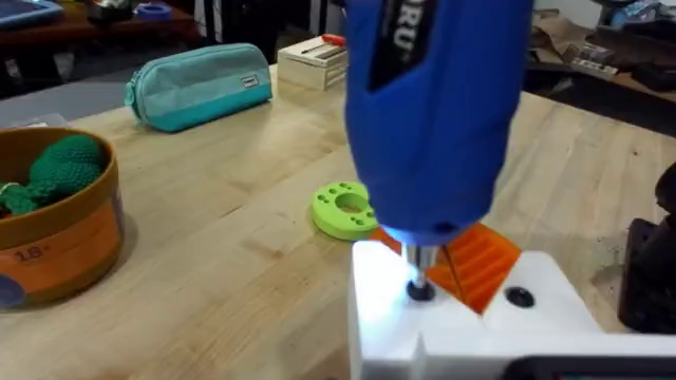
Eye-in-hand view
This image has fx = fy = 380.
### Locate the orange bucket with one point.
column 53, row 227

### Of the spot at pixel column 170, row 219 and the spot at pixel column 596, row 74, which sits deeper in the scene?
spot at pixel column 596, row 74

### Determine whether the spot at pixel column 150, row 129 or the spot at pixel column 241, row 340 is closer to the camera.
spot at pixel column 241, row 340

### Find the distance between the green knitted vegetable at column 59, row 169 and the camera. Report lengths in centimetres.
32.4

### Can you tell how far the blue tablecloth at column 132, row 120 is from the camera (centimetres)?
not in the image

